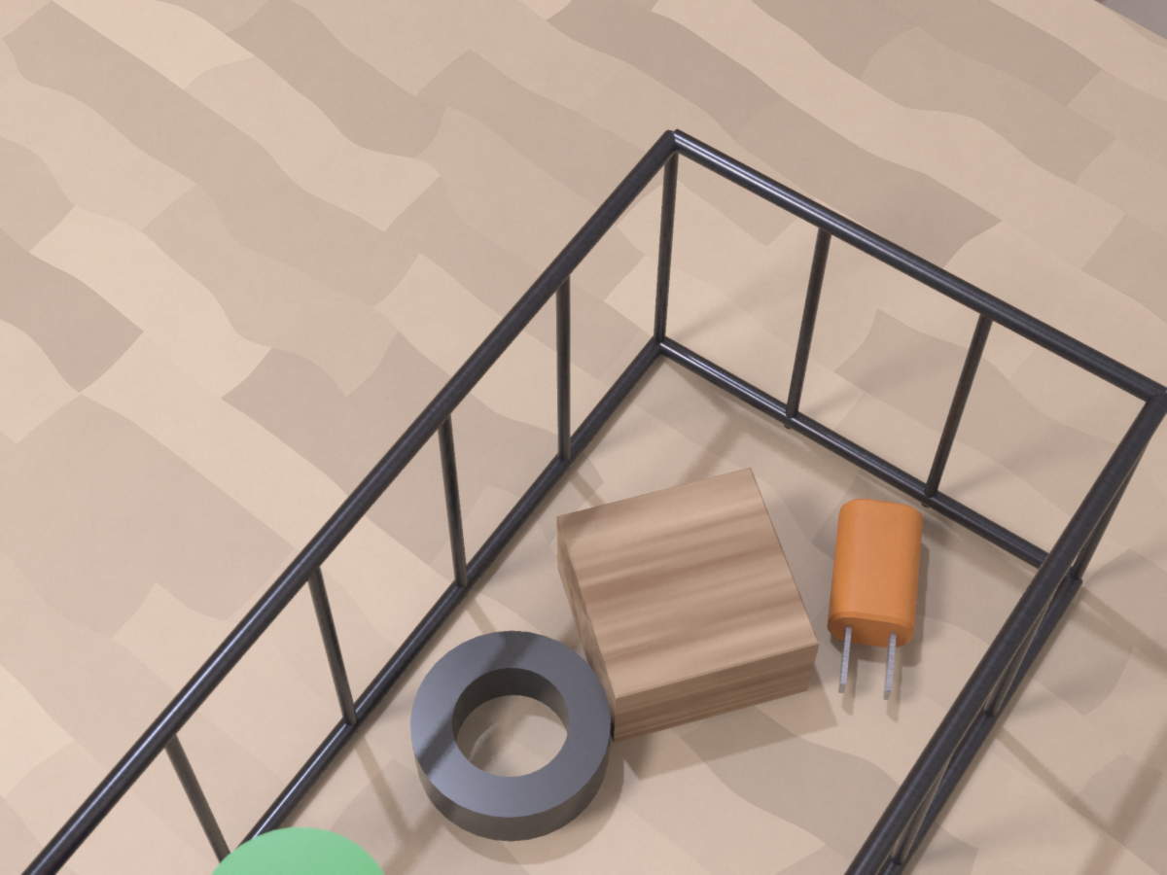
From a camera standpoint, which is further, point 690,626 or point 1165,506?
point 1165,506

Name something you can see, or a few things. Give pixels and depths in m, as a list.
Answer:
- block (685, 604): 0.530 m
- charger (875, 578): 0.551 m

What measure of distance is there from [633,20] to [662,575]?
239 mm

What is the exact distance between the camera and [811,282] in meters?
0.53

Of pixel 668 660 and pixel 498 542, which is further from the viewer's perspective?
pixel 498 542

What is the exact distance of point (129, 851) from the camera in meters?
0.53

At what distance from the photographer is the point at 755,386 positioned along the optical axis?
1.968ft

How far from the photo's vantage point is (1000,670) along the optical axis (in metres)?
0.44

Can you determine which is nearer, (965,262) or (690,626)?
(690,626)

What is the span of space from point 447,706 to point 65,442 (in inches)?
6.14

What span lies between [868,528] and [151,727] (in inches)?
8.77

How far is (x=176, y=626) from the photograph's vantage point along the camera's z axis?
56.2 centimetres

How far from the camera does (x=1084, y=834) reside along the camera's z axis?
531 millimetres

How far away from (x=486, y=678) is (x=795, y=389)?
0.13 m

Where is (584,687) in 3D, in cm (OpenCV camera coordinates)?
(0.0, 6.9, 53.2)

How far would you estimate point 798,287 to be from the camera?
626mm

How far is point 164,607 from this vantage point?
22.27 inches

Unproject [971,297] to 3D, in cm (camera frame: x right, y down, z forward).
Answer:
(9.9, -3.6, 49.5)
